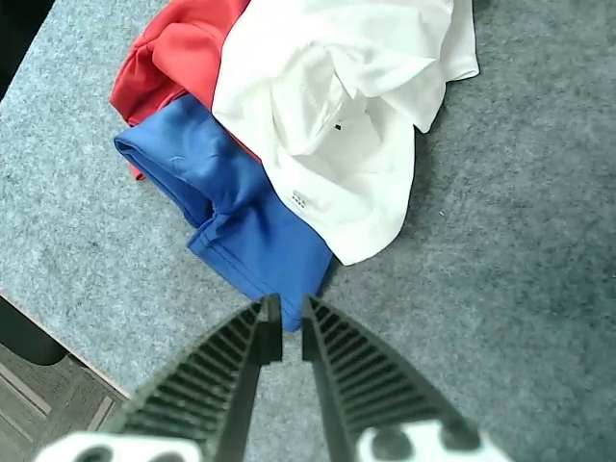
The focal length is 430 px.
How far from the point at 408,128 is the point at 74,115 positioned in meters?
0.278

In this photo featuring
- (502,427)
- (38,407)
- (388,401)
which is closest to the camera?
(388,401)

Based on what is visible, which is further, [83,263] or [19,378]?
[19,378]

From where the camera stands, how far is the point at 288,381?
0.951 feet

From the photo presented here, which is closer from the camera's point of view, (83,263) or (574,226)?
(574,226)

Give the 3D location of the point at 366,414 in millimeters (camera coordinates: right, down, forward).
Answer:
(11, 35, 83)

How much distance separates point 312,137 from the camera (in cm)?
21.8

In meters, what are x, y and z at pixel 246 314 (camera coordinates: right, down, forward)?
(-0.017, 0.023, 0.121)

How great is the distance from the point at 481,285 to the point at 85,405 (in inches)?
44.81

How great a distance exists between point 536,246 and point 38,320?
36.7 cm

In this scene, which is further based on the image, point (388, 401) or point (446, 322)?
point (446, 322)

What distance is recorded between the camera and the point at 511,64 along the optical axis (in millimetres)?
280

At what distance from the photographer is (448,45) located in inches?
11.09

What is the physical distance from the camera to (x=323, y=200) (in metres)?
0.225

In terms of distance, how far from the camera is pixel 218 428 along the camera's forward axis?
0.080 meters

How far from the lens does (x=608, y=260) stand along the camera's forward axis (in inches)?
9.96

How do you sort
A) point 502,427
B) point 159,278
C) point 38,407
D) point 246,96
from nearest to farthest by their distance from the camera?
1. point 246,96
2. point 502,427
3. point 159,278
4. point 38,407

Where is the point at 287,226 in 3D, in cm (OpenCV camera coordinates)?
(-1.3, -0.4, 29.6)

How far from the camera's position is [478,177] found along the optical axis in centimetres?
27.7

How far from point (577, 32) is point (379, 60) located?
0.494ft

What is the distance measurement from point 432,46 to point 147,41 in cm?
17.7

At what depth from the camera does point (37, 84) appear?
0.381 m
